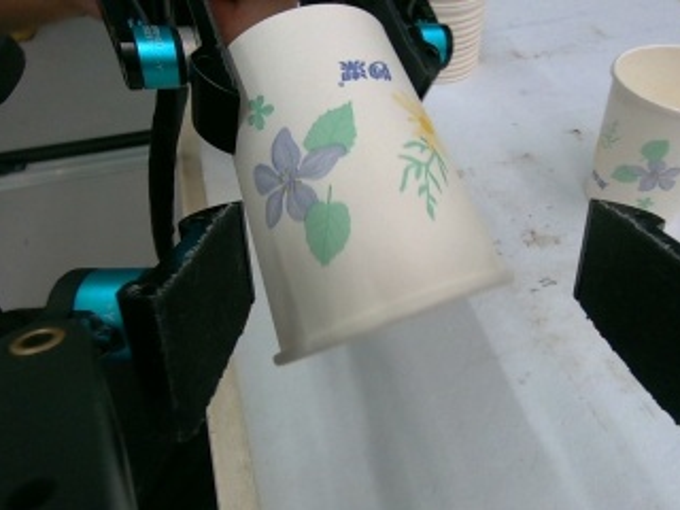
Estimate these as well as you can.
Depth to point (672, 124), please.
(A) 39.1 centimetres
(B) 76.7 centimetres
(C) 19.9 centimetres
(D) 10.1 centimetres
(C) 19.9 centimetres
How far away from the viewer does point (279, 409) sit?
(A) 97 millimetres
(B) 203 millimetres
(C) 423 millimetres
(B) 203 millimetres
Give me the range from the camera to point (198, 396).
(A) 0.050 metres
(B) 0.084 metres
(B) 0.084 metres
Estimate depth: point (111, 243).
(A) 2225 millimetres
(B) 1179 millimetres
(B) 1179 millimetres
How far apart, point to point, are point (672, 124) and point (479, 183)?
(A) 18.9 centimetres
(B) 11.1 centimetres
(B) 11.1 centimetres
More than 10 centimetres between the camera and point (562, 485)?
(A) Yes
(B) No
(A) Yes
